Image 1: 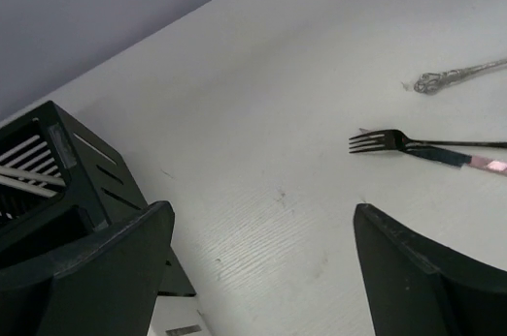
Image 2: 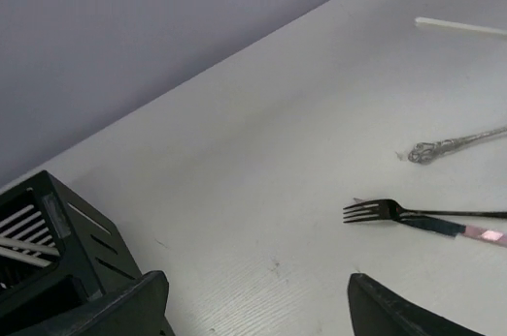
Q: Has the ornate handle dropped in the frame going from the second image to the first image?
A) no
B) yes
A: A
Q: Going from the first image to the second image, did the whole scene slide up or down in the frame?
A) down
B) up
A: A
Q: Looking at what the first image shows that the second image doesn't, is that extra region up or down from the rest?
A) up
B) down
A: B
